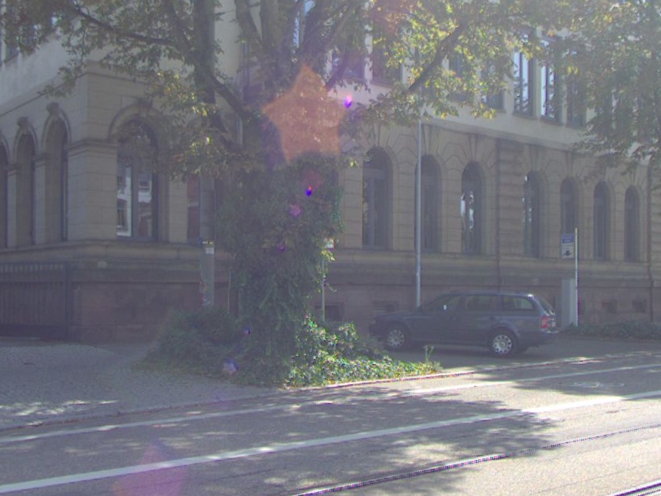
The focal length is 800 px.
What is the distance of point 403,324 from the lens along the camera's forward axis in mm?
19542

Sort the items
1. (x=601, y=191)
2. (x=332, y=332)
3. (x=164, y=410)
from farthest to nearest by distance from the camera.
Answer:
1. (x=601, y=191)
2. (x=332, y=332)
3. (x=164, y=410)

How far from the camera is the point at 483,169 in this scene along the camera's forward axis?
27700 millimetres

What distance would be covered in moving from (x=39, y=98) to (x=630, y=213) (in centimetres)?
2453

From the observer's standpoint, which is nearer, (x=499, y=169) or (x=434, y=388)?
(x=434, y=388)

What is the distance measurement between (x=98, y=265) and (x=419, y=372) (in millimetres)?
8589

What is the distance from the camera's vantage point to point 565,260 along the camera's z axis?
30.6 metres

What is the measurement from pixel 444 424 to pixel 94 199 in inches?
503

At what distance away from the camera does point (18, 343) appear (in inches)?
637

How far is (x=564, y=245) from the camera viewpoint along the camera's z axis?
1038 inches

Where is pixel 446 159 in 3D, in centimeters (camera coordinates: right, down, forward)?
(367, -273, 2636)

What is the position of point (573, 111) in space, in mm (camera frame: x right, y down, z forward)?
(9125, -4910, 31481)

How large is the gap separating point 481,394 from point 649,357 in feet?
23.6

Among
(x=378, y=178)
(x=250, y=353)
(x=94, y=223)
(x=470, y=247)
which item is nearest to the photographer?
(x=250, y=353)

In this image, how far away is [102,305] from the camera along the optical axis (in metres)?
18.6

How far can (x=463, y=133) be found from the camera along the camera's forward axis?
27012 mm

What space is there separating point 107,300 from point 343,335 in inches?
273

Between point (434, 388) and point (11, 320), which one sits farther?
point (11, 320)

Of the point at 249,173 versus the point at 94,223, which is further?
the point at 94,223

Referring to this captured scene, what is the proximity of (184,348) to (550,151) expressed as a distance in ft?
64.9

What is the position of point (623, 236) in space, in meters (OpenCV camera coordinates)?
(12.19, -0.42, 34.75)

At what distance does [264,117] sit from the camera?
13.2 metres

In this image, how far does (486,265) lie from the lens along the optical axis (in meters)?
27.4
